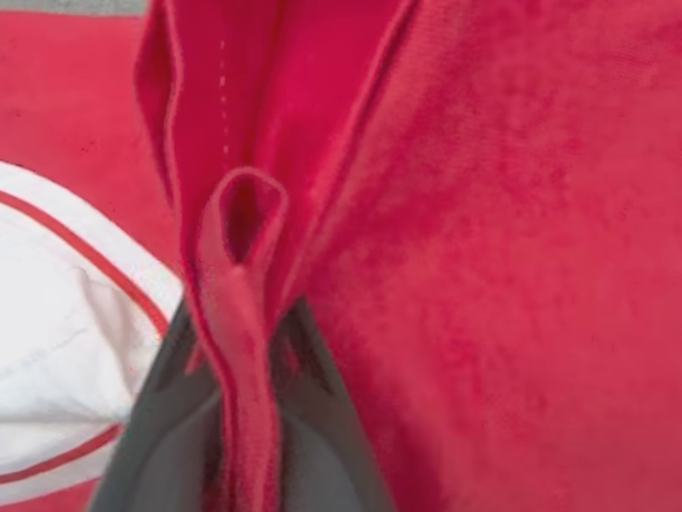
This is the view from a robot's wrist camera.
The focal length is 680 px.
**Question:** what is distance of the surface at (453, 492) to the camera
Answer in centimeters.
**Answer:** 13.7 cm

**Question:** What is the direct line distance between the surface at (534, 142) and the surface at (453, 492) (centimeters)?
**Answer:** 7.3 cm

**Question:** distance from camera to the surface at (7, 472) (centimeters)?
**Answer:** 16.6 cm

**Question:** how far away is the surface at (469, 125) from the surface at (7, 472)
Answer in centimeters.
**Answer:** 14.3 cm

